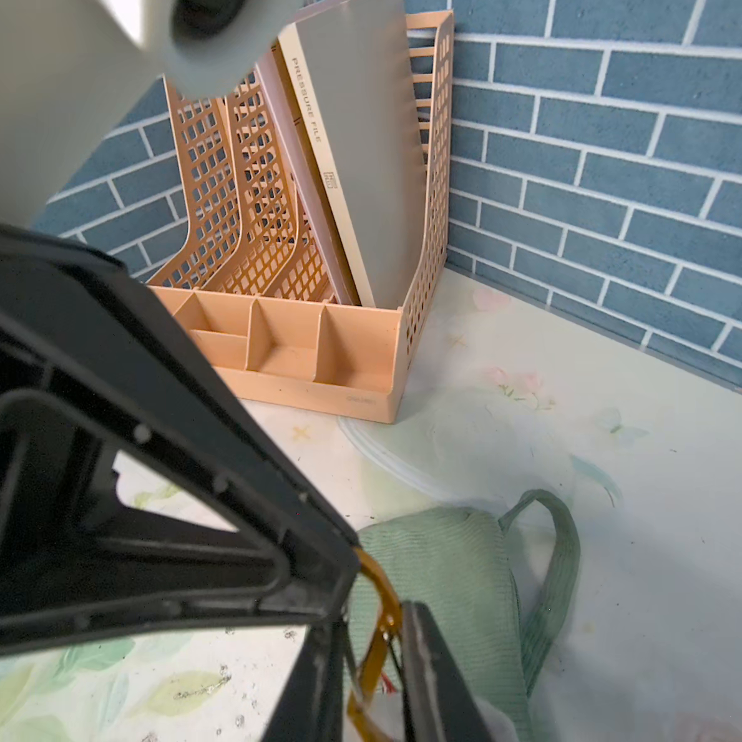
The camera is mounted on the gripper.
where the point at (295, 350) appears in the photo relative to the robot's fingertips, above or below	Above.
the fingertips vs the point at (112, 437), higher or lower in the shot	Lower.
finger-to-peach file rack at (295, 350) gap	405 mm.
